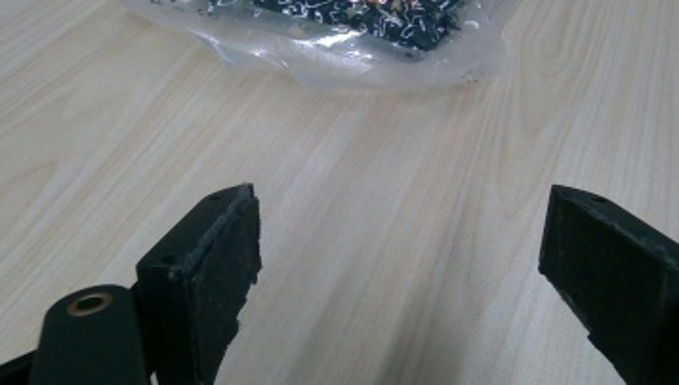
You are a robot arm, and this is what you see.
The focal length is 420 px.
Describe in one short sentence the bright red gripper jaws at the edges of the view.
The gripper jaws are black, not red.
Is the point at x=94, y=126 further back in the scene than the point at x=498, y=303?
Yep
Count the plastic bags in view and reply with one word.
One
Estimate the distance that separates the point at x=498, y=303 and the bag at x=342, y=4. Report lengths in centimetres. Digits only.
15.3
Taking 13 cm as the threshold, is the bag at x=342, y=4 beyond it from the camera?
Yep
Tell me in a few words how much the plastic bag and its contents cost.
Can't tell from the photo.
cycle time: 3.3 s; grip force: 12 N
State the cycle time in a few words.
3.3 s
